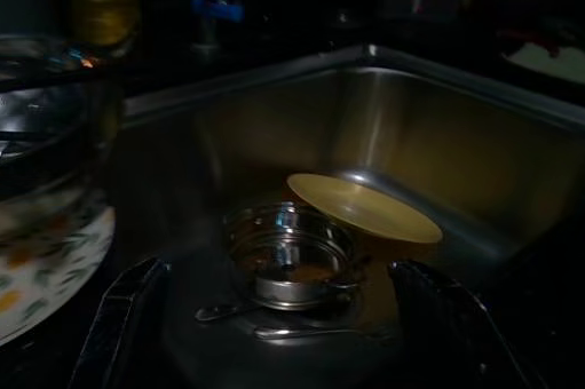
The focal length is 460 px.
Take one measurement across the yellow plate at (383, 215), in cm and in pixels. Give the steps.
Physical size ≈ 20.9 cm
Edge pixels: (289, 178), (440, 238)
Size in the image = √((440 - 289)² + (238 - 178)²) = 162 px
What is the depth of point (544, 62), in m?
0.56
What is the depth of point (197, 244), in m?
0.60
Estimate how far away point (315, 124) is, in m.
0.65
